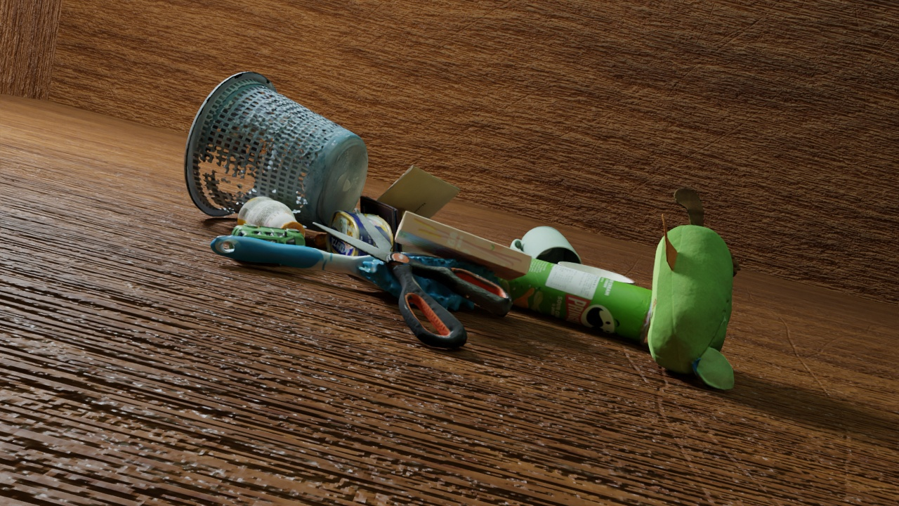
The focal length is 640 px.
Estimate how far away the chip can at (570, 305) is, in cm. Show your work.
Opposite edges: (506, 281), (648, 323)
Physical size across the view: about 19.3 cm
Size in pixels = sqrt((648 - 506)^2 + (323 - 281)^2) = 148 px
Distance from the camera = focal length * physical size / size in pixels = 640 * 19.3 / 148 = 83.5 cm
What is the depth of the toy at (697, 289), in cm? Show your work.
Opposite edges: (693, 189), (687, 374)
Physical size across the view: about 21.6 cm
Size in pixels = sqrt((693 - 687)^2 + (374 - 189)^2) = 185 px
Distance from the camera = focal length * physical size / size in pixels = 640 * 21.6 / 185 = 74.7 cm
